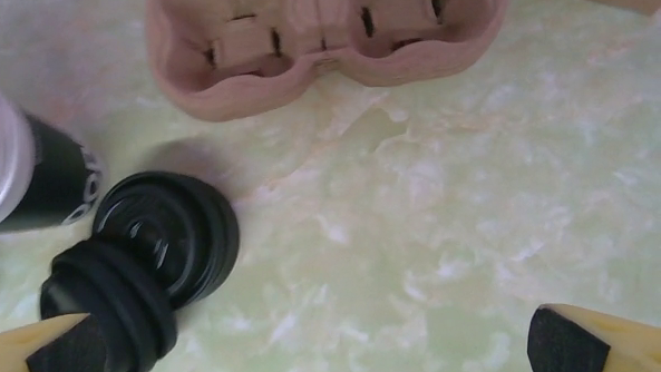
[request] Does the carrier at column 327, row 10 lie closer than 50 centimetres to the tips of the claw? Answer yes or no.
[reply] yes
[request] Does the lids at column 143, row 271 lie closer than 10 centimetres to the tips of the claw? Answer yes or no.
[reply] no
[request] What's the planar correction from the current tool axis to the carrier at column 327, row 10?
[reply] right by 1.0 centimetres, up by 4.5 centimetres
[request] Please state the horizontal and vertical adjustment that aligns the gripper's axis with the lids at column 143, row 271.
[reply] left by 9.5 centimetres, down by 8.9 centimetres
